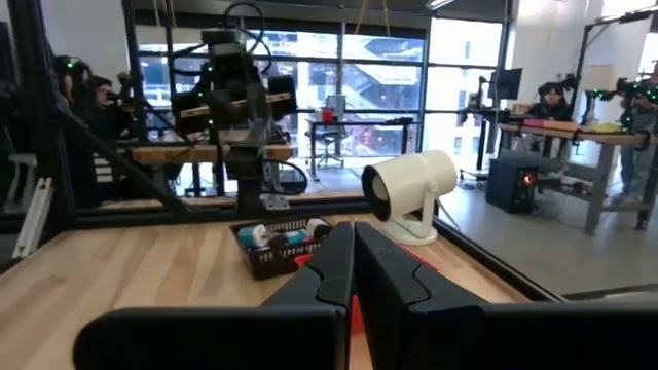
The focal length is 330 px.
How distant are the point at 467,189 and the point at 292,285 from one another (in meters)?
4.143

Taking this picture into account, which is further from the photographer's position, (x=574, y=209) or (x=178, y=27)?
(x=178, y=27)

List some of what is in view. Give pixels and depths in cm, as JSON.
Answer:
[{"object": "black bin", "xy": [283, 247], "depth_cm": 48.7}, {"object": "white cylinder", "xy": [412, 187], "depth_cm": 58.3}]

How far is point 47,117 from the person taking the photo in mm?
594

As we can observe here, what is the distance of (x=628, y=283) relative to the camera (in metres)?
2.006

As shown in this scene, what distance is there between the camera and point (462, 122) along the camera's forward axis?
4.599 metres

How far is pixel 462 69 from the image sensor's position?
4512 mm

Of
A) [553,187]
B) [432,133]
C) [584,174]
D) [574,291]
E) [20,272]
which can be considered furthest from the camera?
[432,133]

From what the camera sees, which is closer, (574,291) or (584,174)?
(574,291)

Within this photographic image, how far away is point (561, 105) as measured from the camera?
3.221m

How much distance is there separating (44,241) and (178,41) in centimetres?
352.7

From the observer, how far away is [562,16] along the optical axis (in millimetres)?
3694

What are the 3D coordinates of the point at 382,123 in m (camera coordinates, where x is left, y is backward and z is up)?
(-0.742, -4.443, 0.772)

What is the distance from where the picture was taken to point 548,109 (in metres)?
3.279

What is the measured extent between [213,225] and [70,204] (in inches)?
10.58

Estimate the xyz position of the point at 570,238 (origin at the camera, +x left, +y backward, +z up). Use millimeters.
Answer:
(-1904, -2595, -446)

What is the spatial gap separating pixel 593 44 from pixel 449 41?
1614mm

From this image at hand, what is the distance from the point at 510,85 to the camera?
11.772 feet
